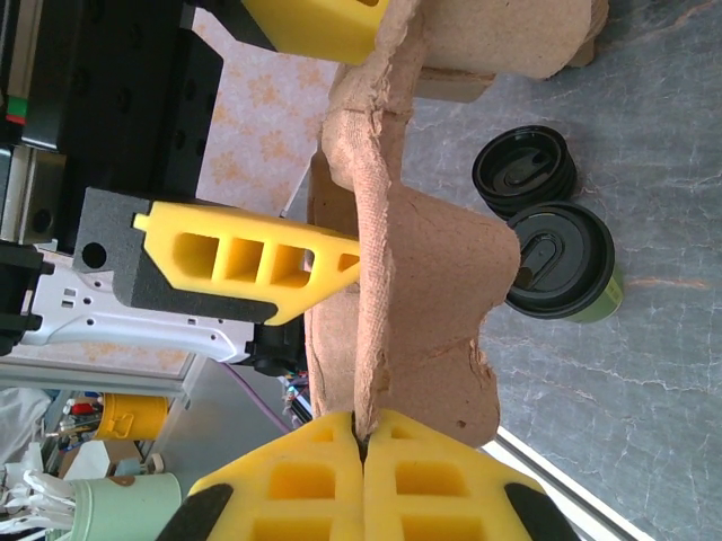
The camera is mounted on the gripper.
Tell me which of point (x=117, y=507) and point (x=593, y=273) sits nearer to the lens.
Point (x=593, y=273)
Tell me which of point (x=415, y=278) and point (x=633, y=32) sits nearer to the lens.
Point (x=415, y=278)
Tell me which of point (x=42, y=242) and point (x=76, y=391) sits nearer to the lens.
Point (x=42, y=242)
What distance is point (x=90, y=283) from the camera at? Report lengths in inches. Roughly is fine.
15 in
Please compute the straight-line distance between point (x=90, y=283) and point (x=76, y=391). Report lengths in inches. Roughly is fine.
20 in
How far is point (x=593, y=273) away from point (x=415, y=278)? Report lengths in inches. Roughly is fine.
10 in
